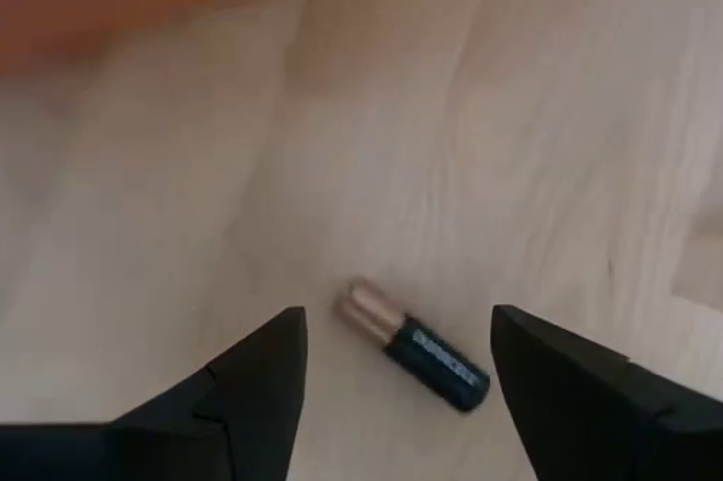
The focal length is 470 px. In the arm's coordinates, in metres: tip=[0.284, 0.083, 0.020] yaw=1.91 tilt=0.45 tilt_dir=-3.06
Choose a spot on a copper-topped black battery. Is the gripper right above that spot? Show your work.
Copper-topped black battery: at (411, 342)
Spot straight below the gripper: (383, 317)
Error right in the image: about 0.007 m
Error up in the image: about -0.007 m
Image right, in the arm's axes = (cos(yaw), sin(yaw)) = (cos(1.91), sin(1.91)) = (-0.333, 0.943)
Image up, in the arm's axes = (-sin(yaw), cos(yaw)) = (-0.943, -0.333)
Move = error right * image right + error up * image up = 0.007 * (-0.333, 0.943) + (-0.007) * (-0.943, -0.333) = (0.004, 0.009) m
Goal = tip + move = (0.284, 0.083) + (0.004, 0.009) = (0.288, 0.092) m
Distance to move = sqrt(0.004^2 + 0.009^2) = 0.010 m
Lined up (within 0.02 m)? 0.010 < 0.02, so yes
